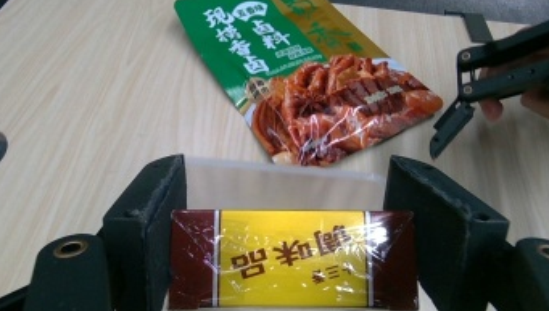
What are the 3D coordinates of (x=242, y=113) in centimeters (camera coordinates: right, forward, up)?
(-2.8, 30.5, 3.6)

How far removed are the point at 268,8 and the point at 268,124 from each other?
15.1 cm

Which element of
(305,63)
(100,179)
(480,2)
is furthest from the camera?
(480,2)

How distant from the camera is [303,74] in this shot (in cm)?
32.1

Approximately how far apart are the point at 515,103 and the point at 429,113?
0.286 ft

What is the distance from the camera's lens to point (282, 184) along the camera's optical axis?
17.9 cm

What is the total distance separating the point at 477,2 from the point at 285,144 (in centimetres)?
162.1

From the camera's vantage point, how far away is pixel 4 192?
256 millimetres

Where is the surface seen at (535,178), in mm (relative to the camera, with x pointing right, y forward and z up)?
(206, 285, -18)

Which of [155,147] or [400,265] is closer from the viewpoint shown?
[400,265]

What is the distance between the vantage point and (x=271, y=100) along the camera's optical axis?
29.8cm

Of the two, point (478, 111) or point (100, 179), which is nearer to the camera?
point (100, 179)

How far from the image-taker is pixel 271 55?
0.330 meters

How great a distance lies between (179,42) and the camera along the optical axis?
0.353 m

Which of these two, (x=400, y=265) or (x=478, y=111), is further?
(x=478, y=111)

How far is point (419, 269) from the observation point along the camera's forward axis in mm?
83

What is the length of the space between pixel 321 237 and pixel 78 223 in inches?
8.95

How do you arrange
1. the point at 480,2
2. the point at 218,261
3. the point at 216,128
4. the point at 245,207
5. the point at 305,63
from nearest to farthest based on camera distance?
the point at 218,261 < the point at 245,207 < the point at 216,128 < the point at 305,63 < the point at 480,2

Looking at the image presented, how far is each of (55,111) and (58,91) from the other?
0.026 metres

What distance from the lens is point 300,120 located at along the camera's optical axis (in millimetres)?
289

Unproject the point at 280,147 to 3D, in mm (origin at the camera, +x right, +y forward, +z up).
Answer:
(5, 280, 6)

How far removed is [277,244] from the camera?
3.17 inches
